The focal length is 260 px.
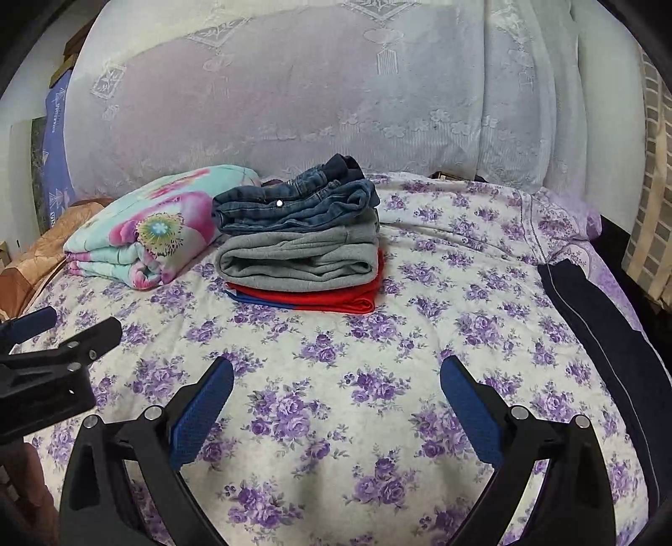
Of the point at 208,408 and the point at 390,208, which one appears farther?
the point at 390,208

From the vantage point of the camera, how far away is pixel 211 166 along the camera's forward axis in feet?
2.088

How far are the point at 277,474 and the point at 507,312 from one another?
379 mm

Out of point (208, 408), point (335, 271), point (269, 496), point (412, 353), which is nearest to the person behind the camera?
point (208, 408)

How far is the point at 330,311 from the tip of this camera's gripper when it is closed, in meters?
0.218

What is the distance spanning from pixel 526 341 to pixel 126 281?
650mm

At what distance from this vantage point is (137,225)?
0.328m

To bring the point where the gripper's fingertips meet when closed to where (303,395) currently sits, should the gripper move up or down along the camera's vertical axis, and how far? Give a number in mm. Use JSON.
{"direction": "down", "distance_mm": 71}

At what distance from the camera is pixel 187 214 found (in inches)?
15.84

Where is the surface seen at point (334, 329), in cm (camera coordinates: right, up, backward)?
(-0.4, -5.4, -31.7)

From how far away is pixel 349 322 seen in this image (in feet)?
1.081

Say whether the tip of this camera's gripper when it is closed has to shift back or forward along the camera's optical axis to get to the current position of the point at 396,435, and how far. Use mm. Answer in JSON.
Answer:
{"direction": "forward", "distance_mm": 72}

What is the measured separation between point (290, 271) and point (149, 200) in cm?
39.6

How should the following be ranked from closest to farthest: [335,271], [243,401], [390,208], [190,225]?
[243,401] → [335,271] → [190,225] → [390,208]

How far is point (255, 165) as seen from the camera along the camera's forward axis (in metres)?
0.644

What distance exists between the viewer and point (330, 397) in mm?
237

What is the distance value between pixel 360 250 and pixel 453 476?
0.882 feet

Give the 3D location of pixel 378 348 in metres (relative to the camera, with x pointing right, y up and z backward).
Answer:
(0.046, -0.073, -0.292)

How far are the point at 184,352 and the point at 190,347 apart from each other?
0.011 meters

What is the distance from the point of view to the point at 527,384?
235 mm

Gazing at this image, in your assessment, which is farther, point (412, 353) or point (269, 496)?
point (412, 353)

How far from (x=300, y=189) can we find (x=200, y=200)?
25.8 cm

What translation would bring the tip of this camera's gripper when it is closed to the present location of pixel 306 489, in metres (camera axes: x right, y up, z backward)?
(-0.026, -0.126, -0.029)

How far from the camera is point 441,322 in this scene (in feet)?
1.080

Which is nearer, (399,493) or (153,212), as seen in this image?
(399,493)

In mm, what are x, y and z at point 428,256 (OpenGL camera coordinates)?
(172, 55, -471)

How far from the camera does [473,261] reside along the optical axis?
46.1cm
